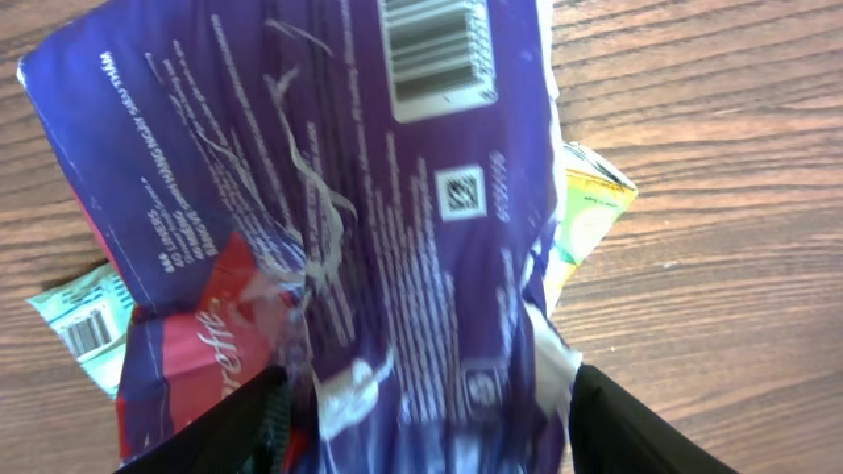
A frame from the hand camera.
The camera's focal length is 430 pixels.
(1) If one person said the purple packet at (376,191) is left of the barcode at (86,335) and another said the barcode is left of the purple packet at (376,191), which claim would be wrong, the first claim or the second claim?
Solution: the first claim
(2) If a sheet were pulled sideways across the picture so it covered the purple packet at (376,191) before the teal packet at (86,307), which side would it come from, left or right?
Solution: right
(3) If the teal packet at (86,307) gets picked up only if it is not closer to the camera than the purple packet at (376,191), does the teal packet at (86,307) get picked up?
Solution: yes
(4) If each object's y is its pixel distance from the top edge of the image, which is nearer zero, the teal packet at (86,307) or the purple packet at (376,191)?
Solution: the purple packet
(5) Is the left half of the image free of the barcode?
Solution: no
